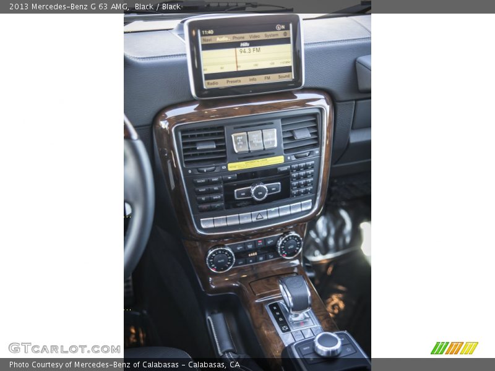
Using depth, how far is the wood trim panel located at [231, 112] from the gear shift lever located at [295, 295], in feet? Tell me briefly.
Close to 1 ft.
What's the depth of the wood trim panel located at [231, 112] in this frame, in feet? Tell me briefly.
4 ft or so.
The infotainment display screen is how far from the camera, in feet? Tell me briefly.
4 ft from the camera.
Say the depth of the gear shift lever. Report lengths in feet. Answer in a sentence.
That's 4 ft.
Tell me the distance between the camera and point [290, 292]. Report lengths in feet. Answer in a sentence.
It's 4 ft away.
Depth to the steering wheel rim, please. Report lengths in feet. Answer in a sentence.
I'd estimate 3 ft.
